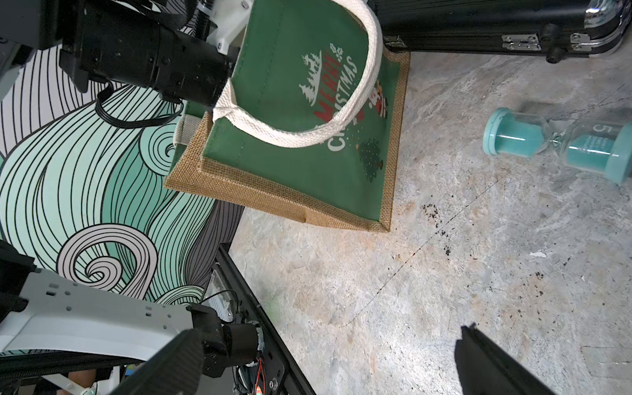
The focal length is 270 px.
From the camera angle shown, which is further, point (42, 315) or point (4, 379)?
point (4, 379)

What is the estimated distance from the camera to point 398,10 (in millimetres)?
347

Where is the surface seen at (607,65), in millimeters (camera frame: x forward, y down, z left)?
(229, -110, -260)

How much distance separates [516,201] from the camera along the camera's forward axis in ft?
0.844

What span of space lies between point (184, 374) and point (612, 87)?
0.360 meters

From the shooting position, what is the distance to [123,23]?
0.209m

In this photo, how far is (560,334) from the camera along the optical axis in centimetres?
21.4

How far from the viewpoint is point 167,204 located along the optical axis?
2.127ft

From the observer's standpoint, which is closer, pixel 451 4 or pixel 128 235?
pixel 451 4

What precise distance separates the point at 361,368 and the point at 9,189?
663 millimetres

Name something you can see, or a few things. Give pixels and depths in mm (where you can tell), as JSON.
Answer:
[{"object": "teal hourglass", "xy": [564, 145], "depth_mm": 223}, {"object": "green printed panel", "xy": [305, 122]}]

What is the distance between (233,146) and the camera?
0.226 metres

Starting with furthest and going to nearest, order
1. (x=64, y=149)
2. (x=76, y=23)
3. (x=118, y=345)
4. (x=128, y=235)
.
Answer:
(x=128, y=235), (x=64, y=149), (x=118, y=345), (x=76, y=23)

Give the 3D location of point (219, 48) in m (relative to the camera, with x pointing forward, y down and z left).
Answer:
(0.264, -0.138, 0.095)

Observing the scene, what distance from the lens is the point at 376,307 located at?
0.343m

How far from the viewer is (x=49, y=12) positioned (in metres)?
0.184

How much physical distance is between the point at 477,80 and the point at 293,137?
24.8 centimetres

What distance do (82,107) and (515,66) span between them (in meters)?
0.702
